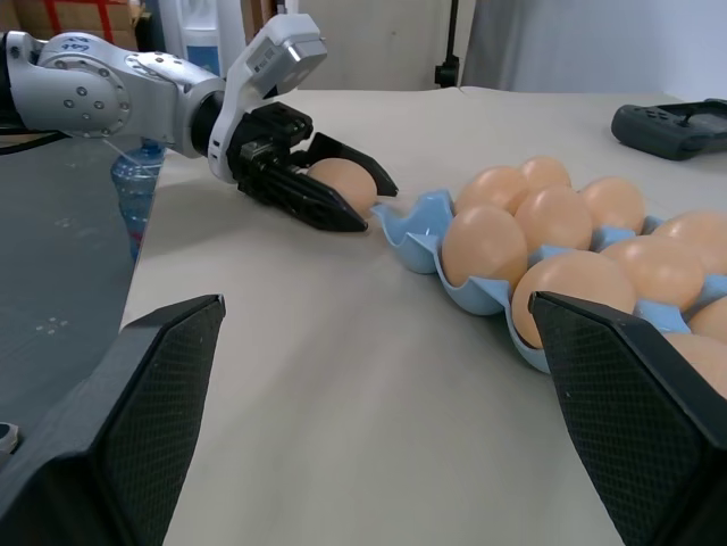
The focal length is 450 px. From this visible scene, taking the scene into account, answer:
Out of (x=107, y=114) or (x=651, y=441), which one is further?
(x=107, y=114)

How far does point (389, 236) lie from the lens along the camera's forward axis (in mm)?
268

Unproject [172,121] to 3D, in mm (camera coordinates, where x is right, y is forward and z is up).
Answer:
(-131, 319, 107)

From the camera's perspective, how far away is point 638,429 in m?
0.066

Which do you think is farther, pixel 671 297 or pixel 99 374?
pixel 671 297

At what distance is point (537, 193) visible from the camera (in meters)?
0.253

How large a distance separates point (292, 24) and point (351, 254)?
5.80 inches

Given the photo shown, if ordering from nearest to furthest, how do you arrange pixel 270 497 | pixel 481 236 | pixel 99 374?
pixel 99 374, pixel 270 497, pixel 481 236

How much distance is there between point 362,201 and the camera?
0.308 m

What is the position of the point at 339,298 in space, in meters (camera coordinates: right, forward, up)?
(-0.009, 0.248, -0.015)

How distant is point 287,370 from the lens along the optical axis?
0.203 m

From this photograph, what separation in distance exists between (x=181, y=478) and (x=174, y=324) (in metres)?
0.026

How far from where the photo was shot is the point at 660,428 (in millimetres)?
62

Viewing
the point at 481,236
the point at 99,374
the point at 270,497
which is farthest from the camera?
the point at 481,236

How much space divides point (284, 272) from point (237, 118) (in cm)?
11.5

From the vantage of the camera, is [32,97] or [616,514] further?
[32,97]

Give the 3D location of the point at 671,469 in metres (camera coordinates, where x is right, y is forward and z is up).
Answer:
(0.043, 0.060, -0.027)

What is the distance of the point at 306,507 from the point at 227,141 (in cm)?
23.9

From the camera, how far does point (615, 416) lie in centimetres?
7.1

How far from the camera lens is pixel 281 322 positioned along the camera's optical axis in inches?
9.02

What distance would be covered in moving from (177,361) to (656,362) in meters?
0.076

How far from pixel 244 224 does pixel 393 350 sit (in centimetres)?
15.5

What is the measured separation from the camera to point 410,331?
0.228m
